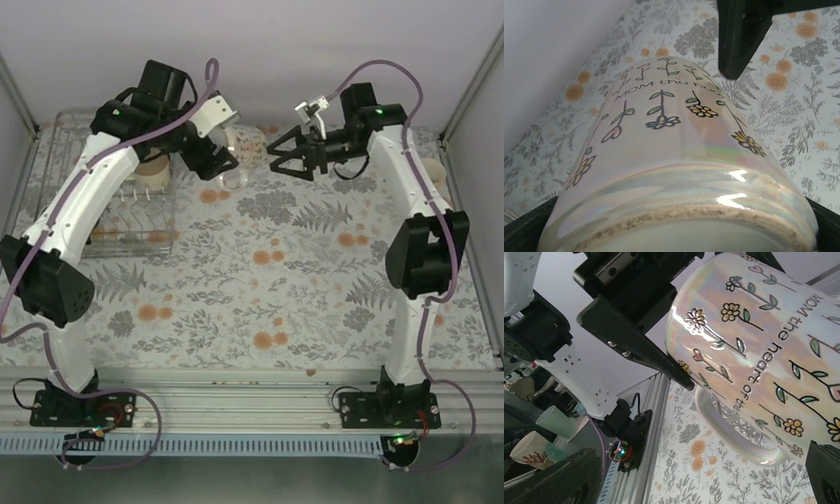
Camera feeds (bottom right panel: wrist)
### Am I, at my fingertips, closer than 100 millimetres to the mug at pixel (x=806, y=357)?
yes

